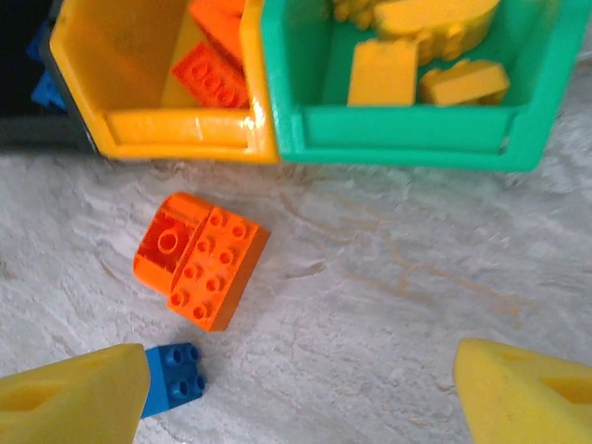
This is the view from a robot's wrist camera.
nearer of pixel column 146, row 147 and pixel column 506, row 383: pixel column 506, row 383
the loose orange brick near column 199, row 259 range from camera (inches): 8.0
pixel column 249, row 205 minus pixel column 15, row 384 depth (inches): 6.1
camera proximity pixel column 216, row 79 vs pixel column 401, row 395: pixel column 401, row 395
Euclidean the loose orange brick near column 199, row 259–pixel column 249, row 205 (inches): 1.8
